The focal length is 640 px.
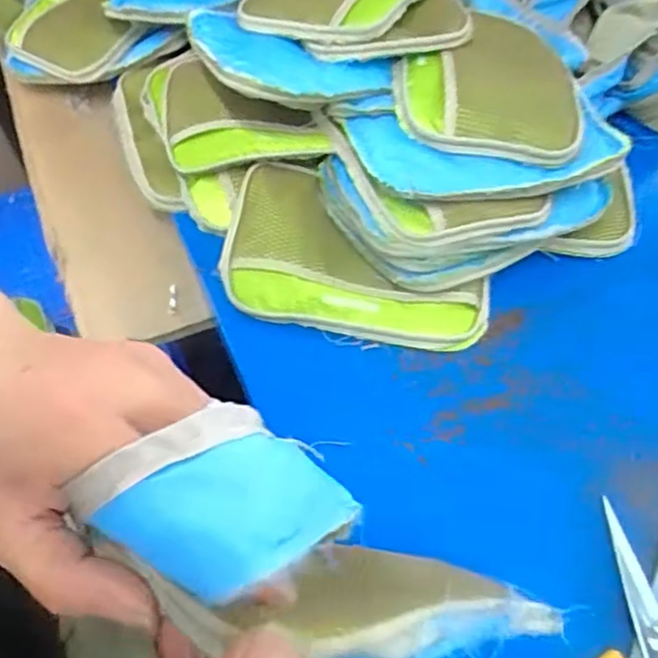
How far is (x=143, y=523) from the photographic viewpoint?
0.602 ft

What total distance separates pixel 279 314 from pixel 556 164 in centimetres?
22.3

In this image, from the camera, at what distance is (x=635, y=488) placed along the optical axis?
398 millimetres

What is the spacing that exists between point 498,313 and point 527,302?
0.97 inches

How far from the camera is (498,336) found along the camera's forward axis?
0.460 meters

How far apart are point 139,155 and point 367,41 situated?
210 millimetres

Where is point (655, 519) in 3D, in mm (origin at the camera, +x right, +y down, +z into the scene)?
(191, 112, 385)

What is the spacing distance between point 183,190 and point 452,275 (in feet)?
0.723

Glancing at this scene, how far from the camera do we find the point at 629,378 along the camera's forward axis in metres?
0.448

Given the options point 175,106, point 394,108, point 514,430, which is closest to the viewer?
point 514,430

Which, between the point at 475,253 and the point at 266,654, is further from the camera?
the point at 475,253

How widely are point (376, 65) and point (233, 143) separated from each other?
0.395 ft

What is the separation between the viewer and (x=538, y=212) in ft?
1.515

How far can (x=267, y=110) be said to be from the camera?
0.489 meters

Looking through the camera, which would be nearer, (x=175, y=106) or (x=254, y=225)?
(x=254, y=225)

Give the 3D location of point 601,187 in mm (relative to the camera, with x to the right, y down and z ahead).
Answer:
(196, -102, 471)

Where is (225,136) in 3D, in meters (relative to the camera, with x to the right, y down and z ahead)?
(-0.078, -0.145, 0.481)

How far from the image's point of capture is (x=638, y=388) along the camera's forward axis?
44.6cm

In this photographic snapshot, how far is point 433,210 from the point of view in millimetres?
437

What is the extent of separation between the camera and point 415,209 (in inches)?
17.23

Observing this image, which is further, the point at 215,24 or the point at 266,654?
the point at 215,24

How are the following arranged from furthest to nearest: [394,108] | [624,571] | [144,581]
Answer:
[394,108], [624,571], [144,581]

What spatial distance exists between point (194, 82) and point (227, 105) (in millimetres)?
46
